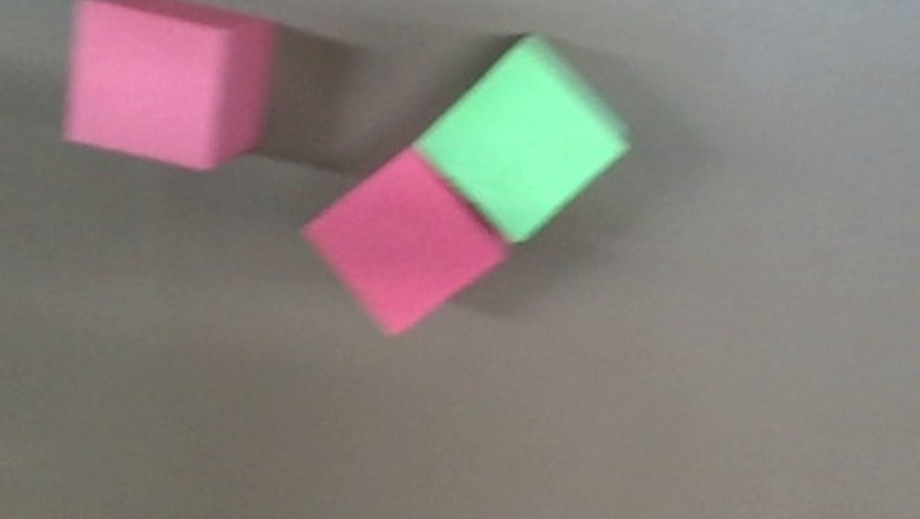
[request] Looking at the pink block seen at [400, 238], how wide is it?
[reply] 2.4 inches.
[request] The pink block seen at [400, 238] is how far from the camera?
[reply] 15.5 inches.
